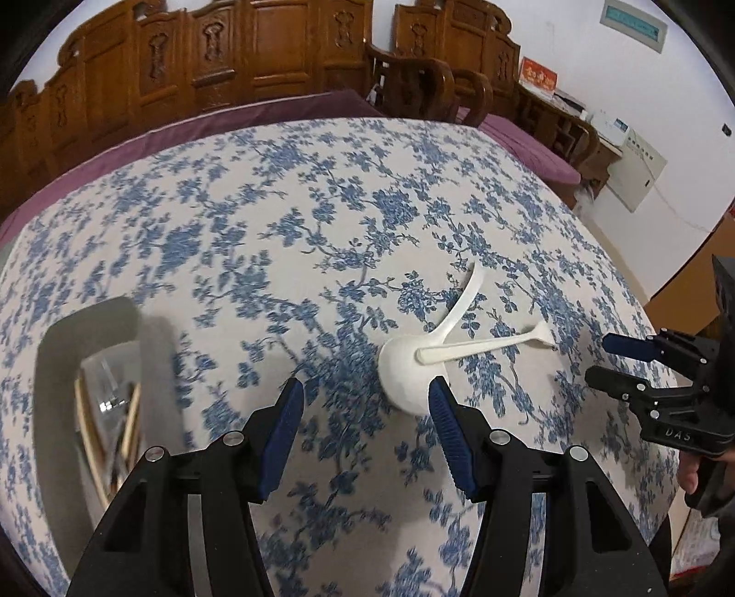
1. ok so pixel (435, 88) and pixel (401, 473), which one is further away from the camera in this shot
Pixel (435, 88).
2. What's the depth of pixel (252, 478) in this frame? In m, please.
0.064 m.
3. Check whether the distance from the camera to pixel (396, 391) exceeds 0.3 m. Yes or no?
No.
